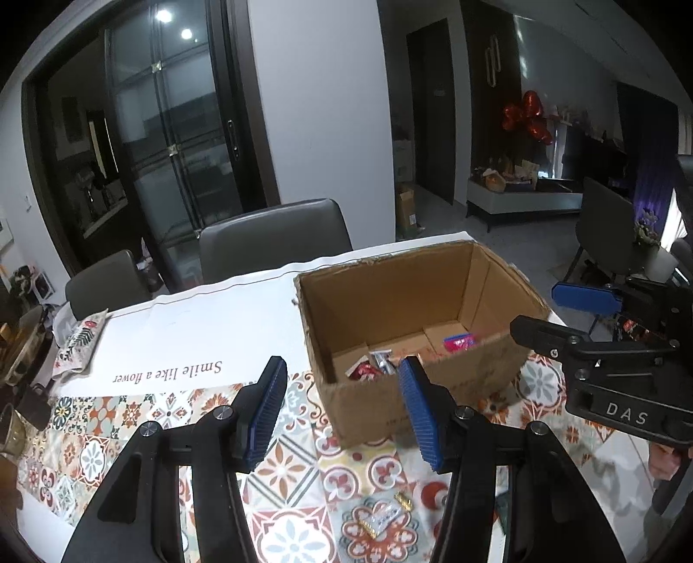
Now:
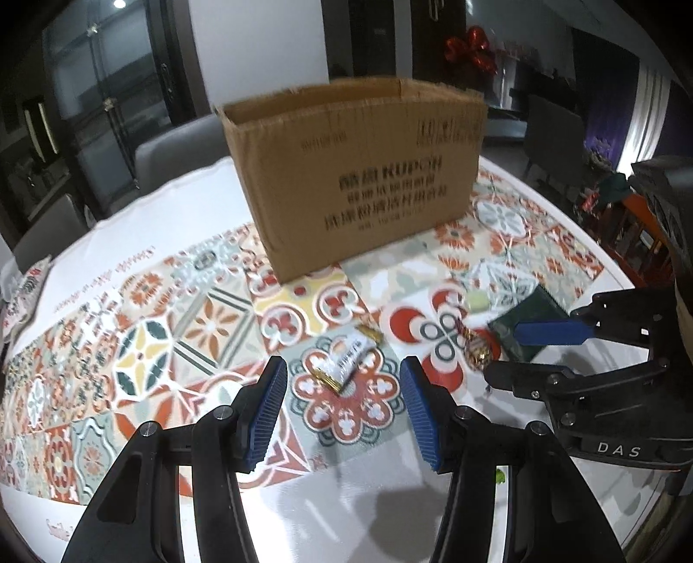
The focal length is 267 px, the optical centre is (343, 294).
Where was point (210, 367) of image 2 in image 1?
[280, 502]
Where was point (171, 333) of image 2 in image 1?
hidden
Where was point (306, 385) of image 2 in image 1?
[352, 529]
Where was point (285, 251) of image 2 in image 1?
[350, 437]
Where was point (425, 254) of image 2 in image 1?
hidden
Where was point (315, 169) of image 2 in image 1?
[385, 404]
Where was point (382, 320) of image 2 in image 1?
[416, 490]
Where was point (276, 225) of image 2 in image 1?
[347, 429]
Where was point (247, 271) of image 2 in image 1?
[313, 426]
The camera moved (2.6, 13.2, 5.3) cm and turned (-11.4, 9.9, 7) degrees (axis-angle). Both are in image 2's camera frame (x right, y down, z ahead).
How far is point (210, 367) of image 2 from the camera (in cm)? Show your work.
Match in image 1: (280, 502)
Lens distortion: too large to triangulate
Depth ~ 19.9 cm
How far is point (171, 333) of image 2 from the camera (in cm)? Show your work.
Match in image 1: hidden, so can't triangulate
Depth ~ 22.2 cm
